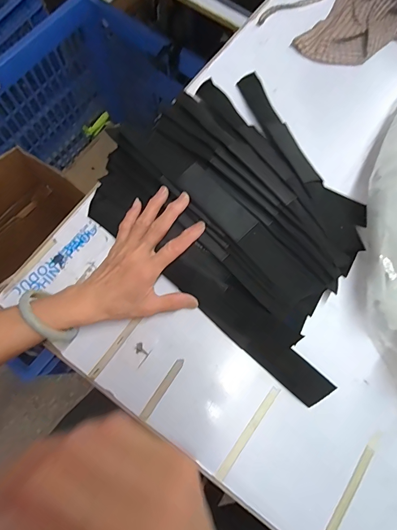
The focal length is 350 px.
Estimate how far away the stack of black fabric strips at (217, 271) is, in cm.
42.7
